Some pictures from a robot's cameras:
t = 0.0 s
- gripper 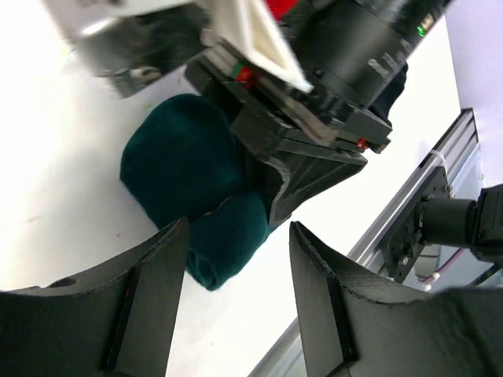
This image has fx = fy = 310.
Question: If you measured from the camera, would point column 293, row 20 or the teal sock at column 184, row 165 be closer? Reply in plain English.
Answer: Point column 293, row 20, by the look of it.

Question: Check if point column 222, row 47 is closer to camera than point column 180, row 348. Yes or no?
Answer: yes

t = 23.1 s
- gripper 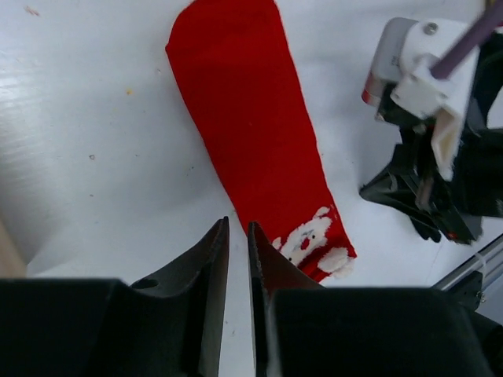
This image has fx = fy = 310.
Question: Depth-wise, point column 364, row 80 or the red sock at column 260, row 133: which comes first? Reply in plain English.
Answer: I'd say the red sock at column 260, row 133.

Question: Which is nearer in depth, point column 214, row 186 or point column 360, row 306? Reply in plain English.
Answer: Point column 360, row 306, I think.

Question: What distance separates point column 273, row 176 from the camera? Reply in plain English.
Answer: Roughly 23.8cm from the viewpoint.

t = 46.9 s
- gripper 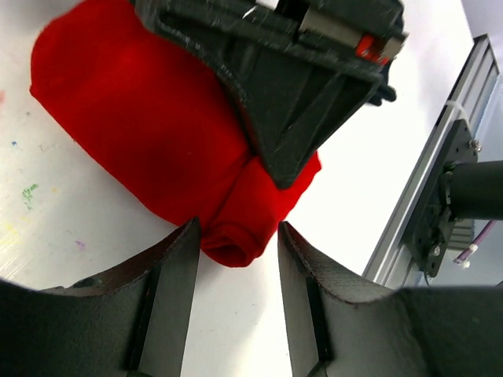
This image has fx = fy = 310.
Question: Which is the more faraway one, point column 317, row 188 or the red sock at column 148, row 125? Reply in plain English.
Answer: Point column 317, row 188 is the more distant one.

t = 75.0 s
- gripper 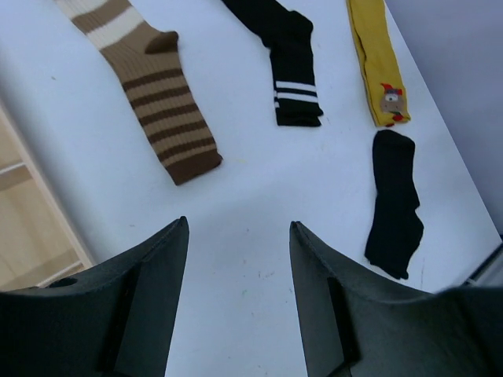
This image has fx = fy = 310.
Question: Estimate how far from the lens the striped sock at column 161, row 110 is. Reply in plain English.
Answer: It's 39.0cm away.

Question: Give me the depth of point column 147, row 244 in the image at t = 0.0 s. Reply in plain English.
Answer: I'd estimate 10.8cm.

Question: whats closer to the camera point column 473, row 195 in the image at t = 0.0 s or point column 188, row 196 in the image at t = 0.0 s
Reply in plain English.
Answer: Point column 188, row 196 in the image at t = 0.0 s is in front.

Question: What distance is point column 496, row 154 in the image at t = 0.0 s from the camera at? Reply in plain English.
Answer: Point column 496, row 154 in the image at t = 0.0 s sits about 58.2cm away.

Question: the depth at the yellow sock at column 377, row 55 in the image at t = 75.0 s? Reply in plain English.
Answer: Its depth is about 54.6cm.

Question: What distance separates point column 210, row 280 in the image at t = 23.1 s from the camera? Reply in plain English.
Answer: Somewhere near 8.6cm.

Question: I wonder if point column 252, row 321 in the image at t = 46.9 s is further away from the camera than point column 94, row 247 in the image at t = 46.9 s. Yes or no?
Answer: yes

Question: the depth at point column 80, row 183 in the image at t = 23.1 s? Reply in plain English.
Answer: The camera is 17.8cm from point column 80, row 183 in the image at t = 23.1 s.

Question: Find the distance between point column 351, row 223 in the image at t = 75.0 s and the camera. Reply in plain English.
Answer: It's roughly 48.2cm from the lens.

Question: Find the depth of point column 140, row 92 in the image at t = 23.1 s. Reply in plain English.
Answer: It's roughly 18.4cm from the lens.

